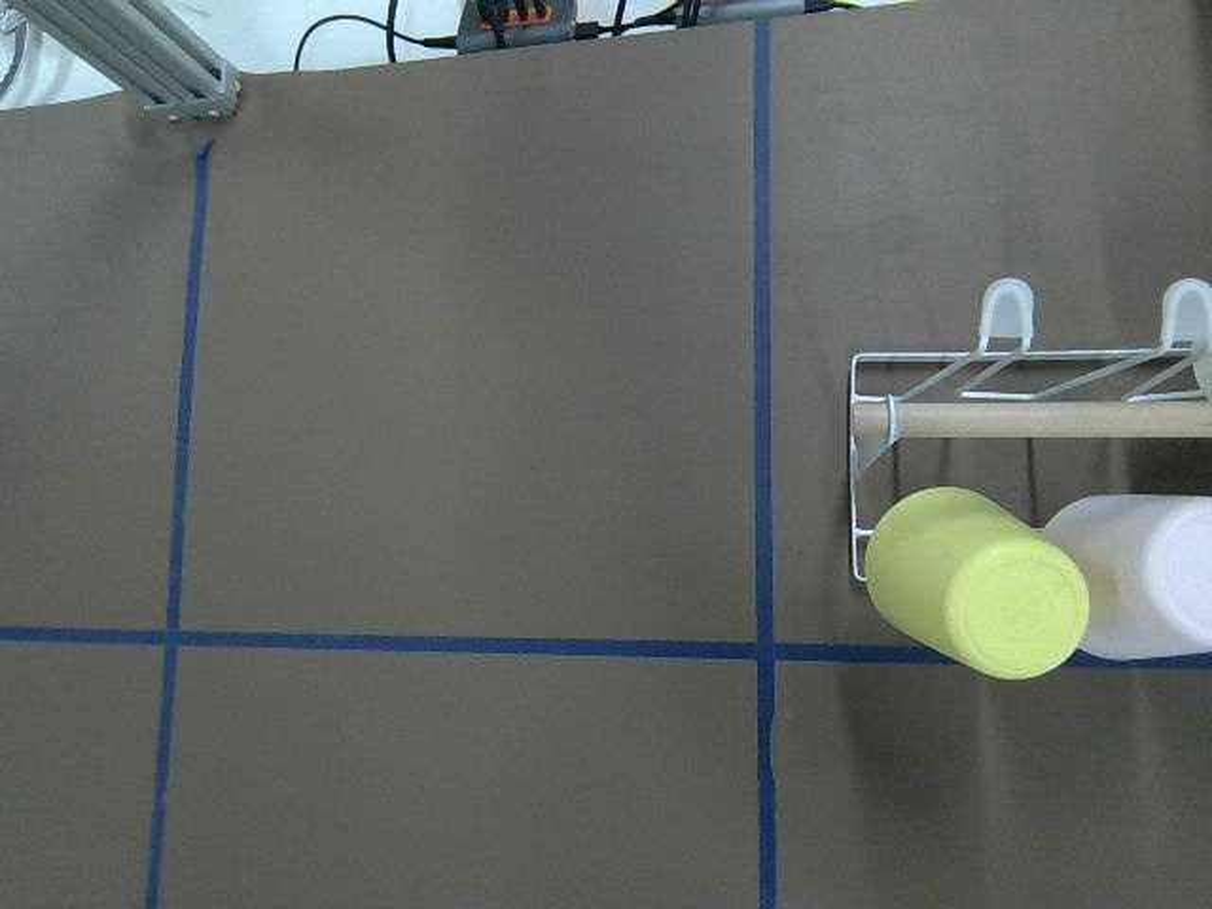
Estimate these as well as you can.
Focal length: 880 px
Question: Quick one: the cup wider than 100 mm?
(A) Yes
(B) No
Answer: B

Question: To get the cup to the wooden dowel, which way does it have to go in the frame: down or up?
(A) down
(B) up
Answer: B

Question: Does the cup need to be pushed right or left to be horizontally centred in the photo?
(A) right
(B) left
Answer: B

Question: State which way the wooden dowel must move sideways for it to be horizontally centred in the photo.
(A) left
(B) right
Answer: A

